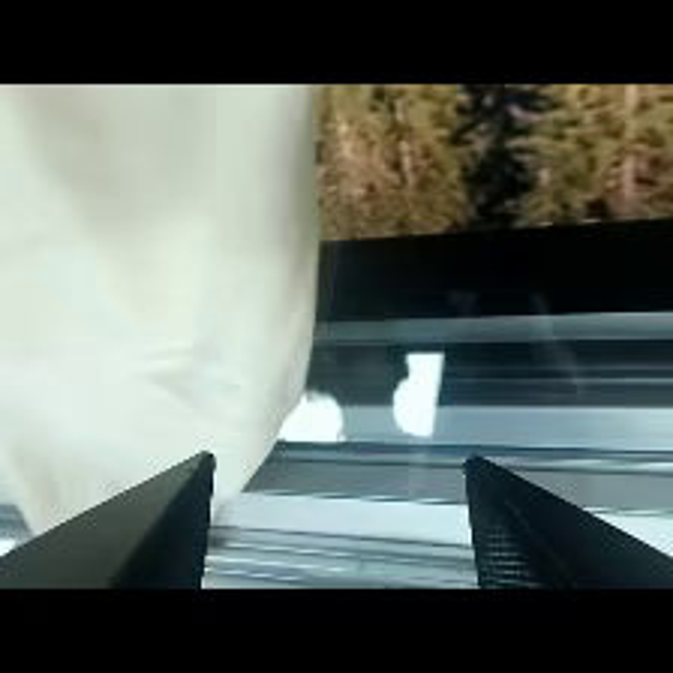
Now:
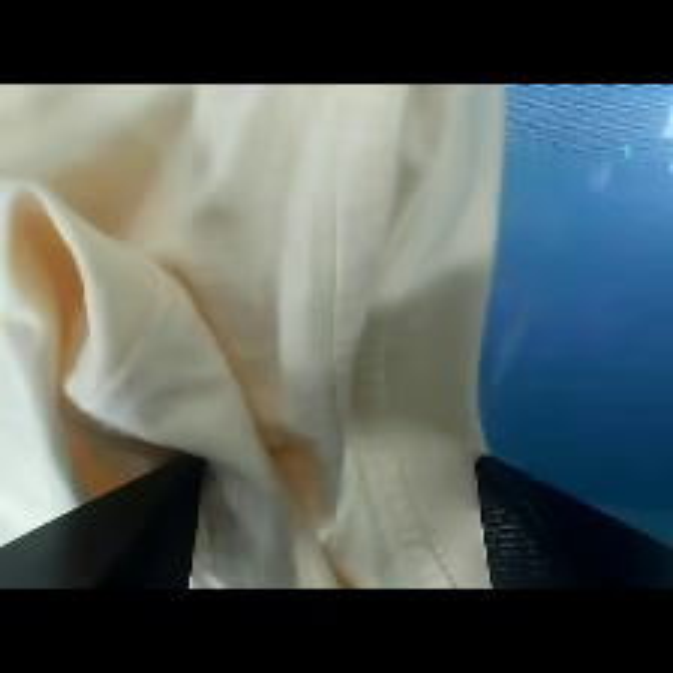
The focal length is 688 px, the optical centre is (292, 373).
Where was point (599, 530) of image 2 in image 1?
on the gripper
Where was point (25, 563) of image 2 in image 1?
on the gripper
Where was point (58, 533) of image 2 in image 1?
on the gripper
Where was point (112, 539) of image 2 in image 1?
on the gripper
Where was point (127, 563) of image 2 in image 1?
on the gripper
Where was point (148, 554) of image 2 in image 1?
on the gripper
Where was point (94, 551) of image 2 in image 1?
on the gripper
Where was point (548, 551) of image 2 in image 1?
on the gripper
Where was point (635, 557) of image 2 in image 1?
on the gripper
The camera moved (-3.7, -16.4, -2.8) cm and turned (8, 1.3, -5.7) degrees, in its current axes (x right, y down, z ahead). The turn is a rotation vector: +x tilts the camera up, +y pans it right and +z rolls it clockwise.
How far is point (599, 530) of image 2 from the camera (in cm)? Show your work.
Match in image 1: it moves with the camera, so can't triangulate
Depth by eye ~ 12.1 cm
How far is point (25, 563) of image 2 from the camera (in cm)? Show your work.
Match in image 1: it moves with the camera, so can't triangulate
Depth by eye ~ 10.7 cm
